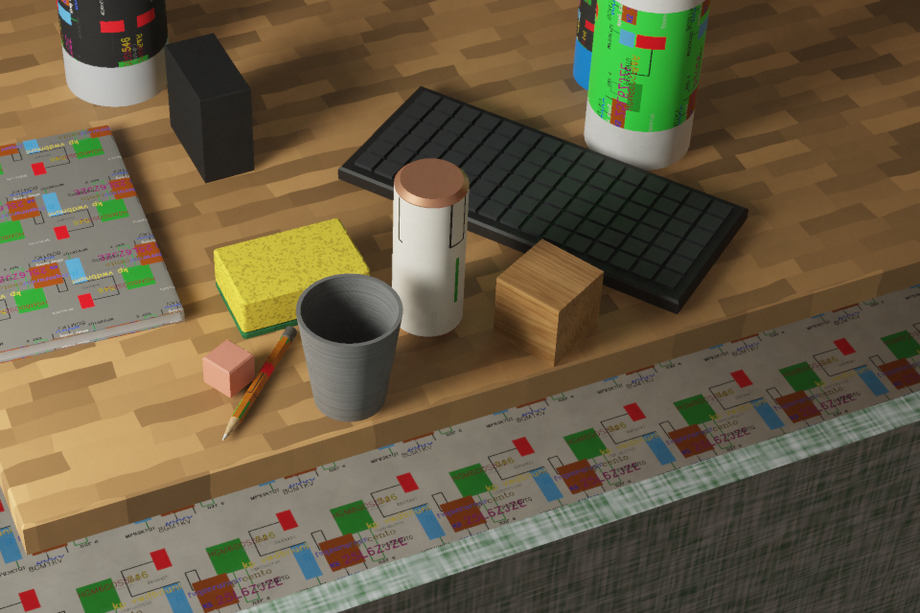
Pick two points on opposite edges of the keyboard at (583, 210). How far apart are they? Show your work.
Actual span ≈ 30.2 cm
Endpoints: (378, 128), (714, 262)
Span in pixels = √((714 - 378)² + (262 - 128)²) = 362 px
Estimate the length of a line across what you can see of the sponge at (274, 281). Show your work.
Actual span ≈ 10.8 cm
Endpoints: (222, 296), (362, 258)
Span in pixels = √((362 - 222)² + (296 - 258)²) = 145 px
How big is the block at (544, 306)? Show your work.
Actual span ≈ 7.7 cm
Endpoints: (521, 348), (572, 256)
Span in pixels = √((572 - 521)² + (348 - 256)²) = 105 px
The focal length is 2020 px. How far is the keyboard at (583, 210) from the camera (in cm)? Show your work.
Distance from the camera = focal length × actual span / span in pixels = 2020 × 30.2 / 362 = 168.5 cm
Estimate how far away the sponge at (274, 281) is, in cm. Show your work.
Distance from the camera = focal length × actual span / span in pixels = 2020 × 10.8 / 145 = 150.5 cm
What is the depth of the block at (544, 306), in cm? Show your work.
Distance from the camera = focal length × actual span / span in pixels = 2020 × 7.7 / 105 = 148.1 cm
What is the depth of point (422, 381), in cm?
145.9
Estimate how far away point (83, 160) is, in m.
1.609
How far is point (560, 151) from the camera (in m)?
1.631
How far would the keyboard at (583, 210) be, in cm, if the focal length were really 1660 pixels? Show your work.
Distance from the camera = focal length × actual span / span in pixels = 1660 × 30.2 / 362 = 138.5 cm
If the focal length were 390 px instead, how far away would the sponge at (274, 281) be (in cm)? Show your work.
Distance from the camera = focal length × actual span / span in pixels = 390 × 10.8 / 145 = 29.0 cm
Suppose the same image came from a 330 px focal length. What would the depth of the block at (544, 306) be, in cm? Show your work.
Distance from the camera = focal length × actual span / span in pixels = 330 × 7.7 / 105 = 24.2 cm
